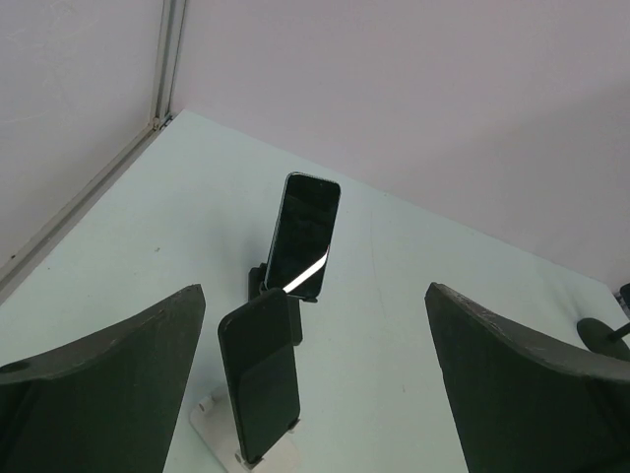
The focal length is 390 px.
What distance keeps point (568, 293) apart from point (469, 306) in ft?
2.990

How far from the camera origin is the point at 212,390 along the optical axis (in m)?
0.412

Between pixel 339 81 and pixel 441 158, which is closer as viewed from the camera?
pixel 339 81

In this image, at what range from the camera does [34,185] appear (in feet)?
1.492

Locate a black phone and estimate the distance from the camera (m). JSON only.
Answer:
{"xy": [303, 235], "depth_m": 0.461}

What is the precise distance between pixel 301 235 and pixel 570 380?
0.402 m

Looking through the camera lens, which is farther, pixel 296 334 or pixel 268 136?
pixel 268 136

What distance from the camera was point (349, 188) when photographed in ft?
2.654

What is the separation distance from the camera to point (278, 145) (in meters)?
0.798

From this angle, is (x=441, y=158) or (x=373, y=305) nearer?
(x=373, y=305)

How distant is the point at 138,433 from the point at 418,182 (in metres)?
0.791

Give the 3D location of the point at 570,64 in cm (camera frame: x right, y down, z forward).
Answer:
(43.1, -29.9, 65.0)

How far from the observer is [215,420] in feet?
1.286

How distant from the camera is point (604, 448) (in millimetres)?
61

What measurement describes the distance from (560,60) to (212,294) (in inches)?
26.89

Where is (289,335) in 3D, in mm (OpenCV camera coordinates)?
(-25, 85, 343)

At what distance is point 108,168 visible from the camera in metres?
0.599

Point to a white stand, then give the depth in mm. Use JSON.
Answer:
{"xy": [210, 414], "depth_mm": 394}

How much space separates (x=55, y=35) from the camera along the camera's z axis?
0.401 meters
